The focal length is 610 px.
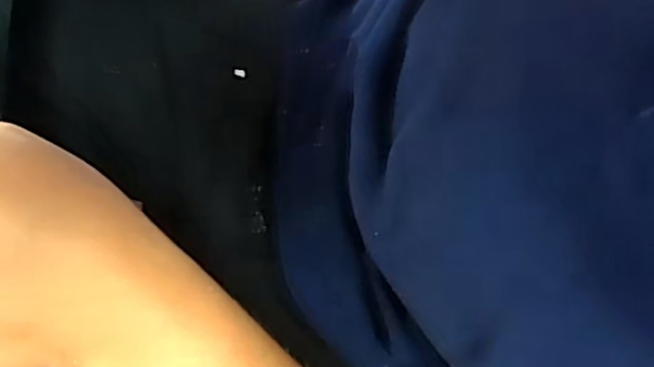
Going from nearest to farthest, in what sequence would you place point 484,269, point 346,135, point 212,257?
point 484,269 < point 346,135 < point 212,257

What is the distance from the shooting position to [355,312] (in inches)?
14.76

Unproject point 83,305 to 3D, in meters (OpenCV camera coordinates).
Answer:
(-0.072, 0.036, 0.171)

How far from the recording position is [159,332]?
6.99 inches

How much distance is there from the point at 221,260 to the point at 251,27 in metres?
0.166

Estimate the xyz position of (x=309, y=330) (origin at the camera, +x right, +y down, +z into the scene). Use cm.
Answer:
(-1.2, 9.4, 38.9)

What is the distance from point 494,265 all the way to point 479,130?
0.061m

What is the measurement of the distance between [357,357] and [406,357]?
3.0 cm

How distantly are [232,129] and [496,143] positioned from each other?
7.91 inches

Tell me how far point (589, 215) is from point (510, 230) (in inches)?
1.39

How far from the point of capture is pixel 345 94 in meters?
0.376

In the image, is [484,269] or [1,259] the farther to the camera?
[484,269]

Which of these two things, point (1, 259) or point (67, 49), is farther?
point (67, 49)

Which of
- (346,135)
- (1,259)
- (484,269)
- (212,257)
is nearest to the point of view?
(1,259)

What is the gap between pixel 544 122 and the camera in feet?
0.885

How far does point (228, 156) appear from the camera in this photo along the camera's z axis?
16.96 inches

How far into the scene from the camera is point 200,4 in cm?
44.3

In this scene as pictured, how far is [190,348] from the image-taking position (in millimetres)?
180

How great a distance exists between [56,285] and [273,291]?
9.59 inches

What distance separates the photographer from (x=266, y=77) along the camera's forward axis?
43.3 centimetres

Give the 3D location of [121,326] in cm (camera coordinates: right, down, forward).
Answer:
(-6.2, 4.3, 17.5)

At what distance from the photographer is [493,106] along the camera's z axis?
29.3 centimetres

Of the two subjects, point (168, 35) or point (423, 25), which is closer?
point (423, 25)
